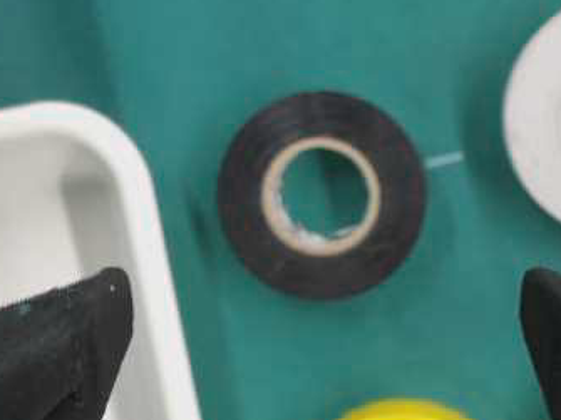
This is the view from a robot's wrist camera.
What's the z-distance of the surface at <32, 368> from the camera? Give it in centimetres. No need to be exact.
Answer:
11 cm.
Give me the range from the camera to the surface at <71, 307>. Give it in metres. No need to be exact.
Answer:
0.13 m, roughly.
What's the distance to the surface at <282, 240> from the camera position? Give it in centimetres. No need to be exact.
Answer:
34 cm from the camera.
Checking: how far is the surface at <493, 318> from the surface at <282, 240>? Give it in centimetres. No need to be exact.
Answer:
Roughly 8 cm in a straight line.
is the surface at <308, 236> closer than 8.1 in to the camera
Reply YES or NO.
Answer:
NO.
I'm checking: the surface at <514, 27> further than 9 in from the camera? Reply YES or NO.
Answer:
YES.
